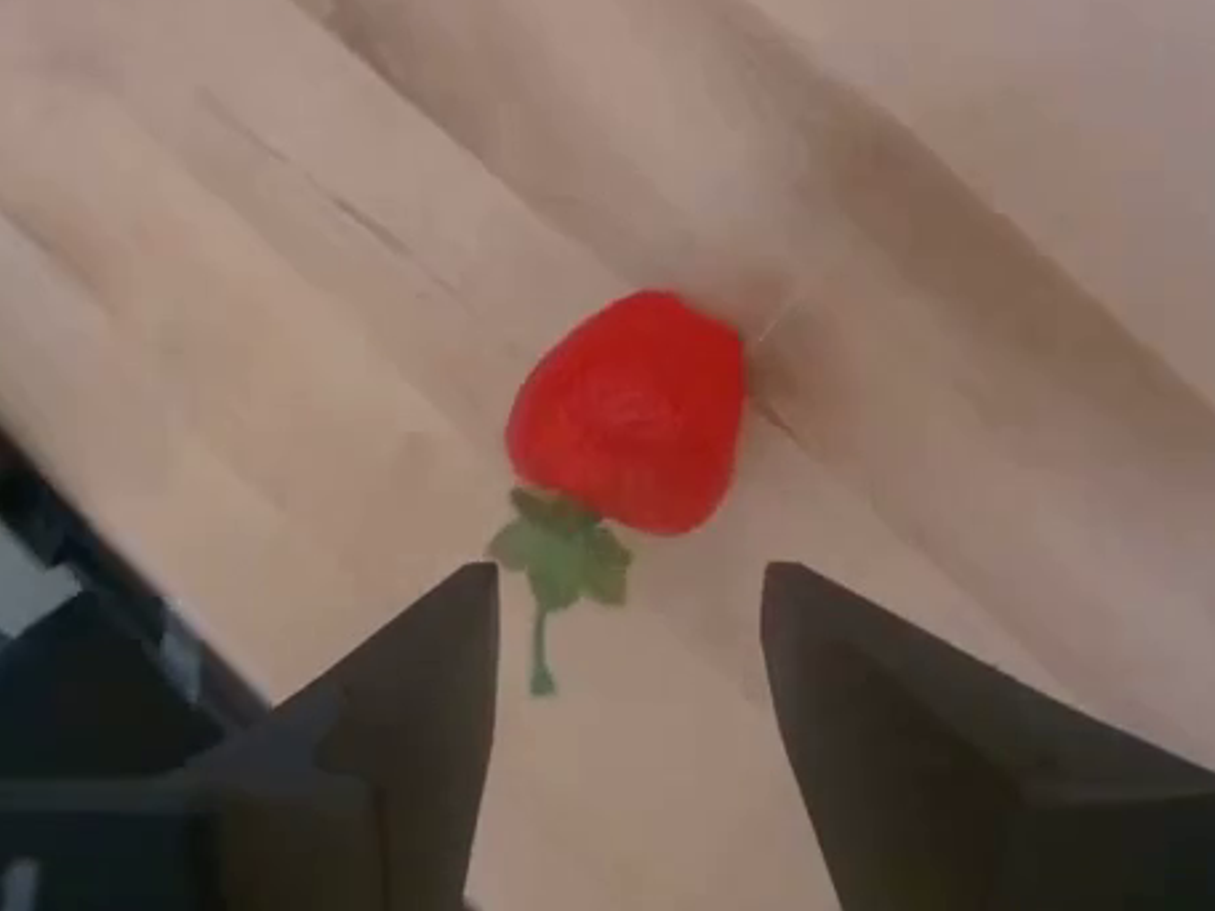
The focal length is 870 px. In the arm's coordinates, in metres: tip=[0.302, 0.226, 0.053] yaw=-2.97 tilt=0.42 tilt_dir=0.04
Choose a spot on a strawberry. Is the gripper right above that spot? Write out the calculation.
Strawberry: at (624, 419)
Spot straight below the gripper: (724, 483)
Gap right in the image ≈ -0.014 m
Gap up in the image ≈ 0.012 m
Image right, in the arm's axes = (cos(yaw), sin(yaw)) = (cos(-2.97), sin(-2.97)) = (-0.985, -0.171)
Image up, in the arm's axes = (-sin(yaw), cos(yaw)) = (0.171, -0.985)
Move = gap right × image right + gap up × image up = -0.014 × (-0.985, -0.171) + 0.012 × (0.171, -0.985) = (0.016, -0.009) m
New position = tip + move = (0.302, 0.226) + (0.016, -0.009) = (0.318, 0.217) m
Length of the move = √(0.016² + (-0.009)²) = 0.018 m
Lined up (within 0.02 m)? 0.018 < 0.02, so yes
